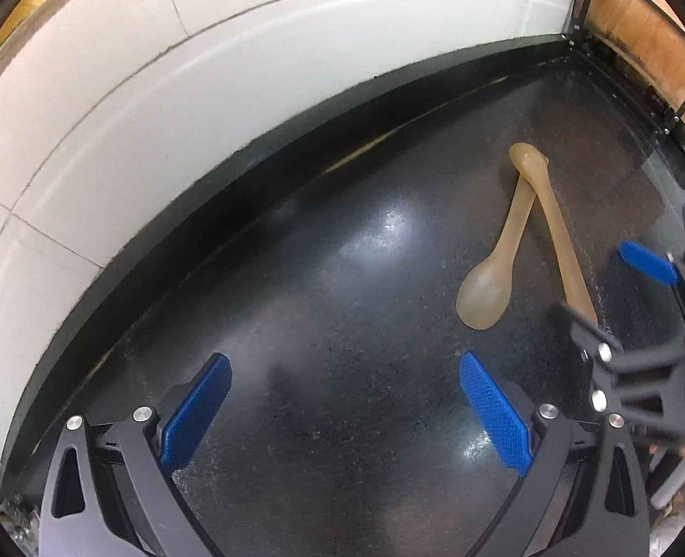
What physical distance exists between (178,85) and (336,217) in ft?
0.39

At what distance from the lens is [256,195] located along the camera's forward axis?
6.29 inches

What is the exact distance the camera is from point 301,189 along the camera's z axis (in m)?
0.18

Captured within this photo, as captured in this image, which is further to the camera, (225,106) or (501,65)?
(501,65)

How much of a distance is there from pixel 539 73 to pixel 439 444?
1.423 feet

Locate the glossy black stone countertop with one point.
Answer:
[323,307]

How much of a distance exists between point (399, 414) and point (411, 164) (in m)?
0.16

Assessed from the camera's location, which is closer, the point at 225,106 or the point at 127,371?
the point at 225,106

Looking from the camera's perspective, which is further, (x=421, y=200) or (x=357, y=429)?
(x=421, y=200)

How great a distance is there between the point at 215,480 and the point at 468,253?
0.680ft

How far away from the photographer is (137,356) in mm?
153

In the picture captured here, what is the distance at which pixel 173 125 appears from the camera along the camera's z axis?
98 millimetres

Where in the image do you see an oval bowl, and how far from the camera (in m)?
(497,266), 0.151 m

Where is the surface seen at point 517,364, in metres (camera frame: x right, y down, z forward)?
(0.101, 0.050, 0.135)

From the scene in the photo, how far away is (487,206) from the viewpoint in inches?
6.62

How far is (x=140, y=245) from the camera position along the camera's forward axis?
13.2cm

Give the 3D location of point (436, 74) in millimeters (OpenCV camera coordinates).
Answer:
(71, -154, 164)

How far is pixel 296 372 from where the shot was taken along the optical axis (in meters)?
0.14

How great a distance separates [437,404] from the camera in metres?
0.13
